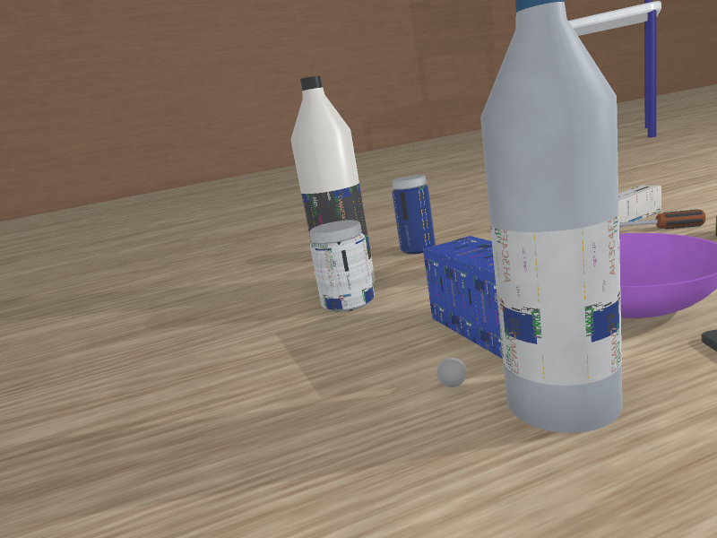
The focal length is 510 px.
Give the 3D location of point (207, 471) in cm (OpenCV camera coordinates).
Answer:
(-12.0, 16.1, 40.4)

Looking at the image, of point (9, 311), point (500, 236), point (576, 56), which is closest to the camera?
point (576, 56)

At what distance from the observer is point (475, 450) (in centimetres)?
37.4

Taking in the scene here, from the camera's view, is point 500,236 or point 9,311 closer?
point 500,236

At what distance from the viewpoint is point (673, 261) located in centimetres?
59.2

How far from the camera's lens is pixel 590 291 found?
34.3 centimetres

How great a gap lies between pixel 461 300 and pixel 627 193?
1.707 feet

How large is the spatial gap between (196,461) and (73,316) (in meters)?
0.592

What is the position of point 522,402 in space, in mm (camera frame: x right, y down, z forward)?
(127, 103, 391)

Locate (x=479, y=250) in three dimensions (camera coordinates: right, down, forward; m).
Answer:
(0.130, -0.020, 0.548)

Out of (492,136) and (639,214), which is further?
(639,214)

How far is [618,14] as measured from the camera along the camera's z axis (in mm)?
1800

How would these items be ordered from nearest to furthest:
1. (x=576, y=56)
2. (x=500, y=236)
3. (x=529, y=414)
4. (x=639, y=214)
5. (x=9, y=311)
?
(x=576, y=56)
(x=500, y=236)
(x=529, y=414)
(x=639, y=214)
(x=9, y=311)

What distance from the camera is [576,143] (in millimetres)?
315

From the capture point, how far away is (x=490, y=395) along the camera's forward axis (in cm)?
43.9

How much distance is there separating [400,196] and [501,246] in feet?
1.716

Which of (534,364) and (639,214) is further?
(639,214)

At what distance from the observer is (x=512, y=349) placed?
38.5 centimetres

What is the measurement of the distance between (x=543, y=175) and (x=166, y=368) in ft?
1.585

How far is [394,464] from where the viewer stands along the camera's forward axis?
374 millimetres

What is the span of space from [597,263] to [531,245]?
1.77 inches

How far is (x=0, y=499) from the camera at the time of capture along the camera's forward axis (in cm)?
41.3

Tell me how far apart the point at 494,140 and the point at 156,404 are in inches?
16.49
